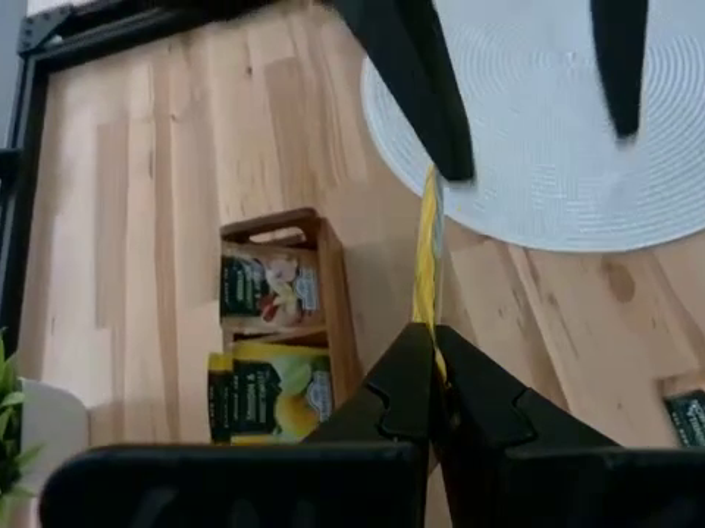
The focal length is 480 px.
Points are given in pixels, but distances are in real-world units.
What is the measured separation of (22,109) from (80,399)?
0.327 m

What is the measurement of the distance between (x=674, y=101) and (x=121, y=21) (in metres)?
0.565

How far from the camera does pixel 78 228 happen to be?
45.6cm

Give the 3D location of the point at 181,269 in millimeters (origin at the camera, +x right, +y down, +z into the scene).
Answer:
(-141, 4, 411)

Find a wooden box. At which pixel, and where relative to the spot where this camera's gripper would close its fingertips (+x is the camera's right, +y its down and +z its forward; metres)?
[306, 233], offset (-0.052, -0.041, 0.236)

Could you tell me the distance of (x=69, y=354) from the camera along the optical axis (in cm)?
40.2

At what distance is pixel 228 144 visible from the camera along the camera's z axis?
0.457 metres

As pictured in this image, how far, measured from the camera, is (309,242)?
35.1cm

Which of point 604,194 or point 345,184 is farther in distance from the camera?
point 345,184

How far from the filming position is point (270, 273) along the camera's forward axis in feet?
1.089

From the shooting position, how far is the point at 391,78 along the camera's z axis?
0.314 ft

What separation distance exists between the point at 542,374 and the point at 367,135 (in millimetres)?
248

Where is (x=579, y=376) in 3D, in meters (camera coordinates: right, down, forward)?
(0.150, 0.074, 0.300)

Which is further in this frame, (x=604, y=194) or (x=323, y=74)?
(x=323, y=74)

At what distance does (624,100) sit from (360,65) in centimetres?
41.5

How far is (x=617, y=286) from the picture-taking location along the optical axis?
1.039ft

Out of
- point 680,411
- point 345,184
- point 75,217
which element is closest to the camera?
point 680,411

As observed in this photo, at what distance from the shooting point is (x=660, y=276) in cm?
31.2
